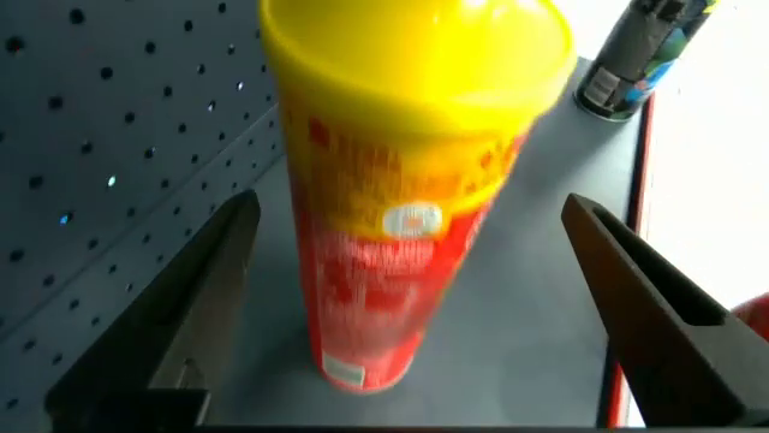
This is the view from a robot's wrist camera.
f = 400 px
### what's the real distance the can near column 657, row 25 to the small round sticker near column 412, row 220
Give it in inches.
15.0in

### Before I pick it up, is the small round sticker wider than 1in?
Nope

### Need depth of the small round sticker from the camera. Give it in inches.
3.9in

